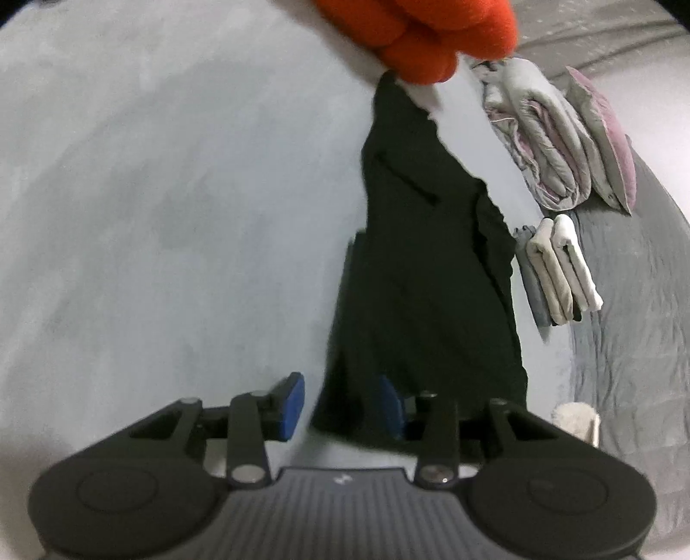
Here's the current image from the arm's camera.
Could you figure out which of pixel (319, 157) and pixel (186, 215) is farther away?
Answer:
pixel (319, 157)
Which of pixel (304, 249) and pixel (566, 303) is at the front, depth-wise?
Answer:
pixel (304, 249)
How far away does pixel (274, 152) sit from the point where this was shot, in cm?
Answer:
about 19.8 centimetres
